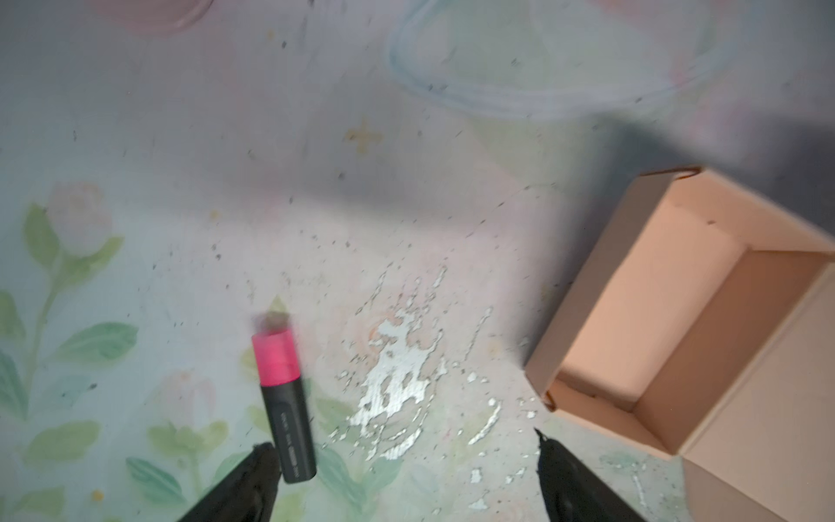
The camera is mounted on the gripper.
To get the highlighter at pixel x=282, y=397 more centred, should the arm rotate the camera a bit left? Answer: yes
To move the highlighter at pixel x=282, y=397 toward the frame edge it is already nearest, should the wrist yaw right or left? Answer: right
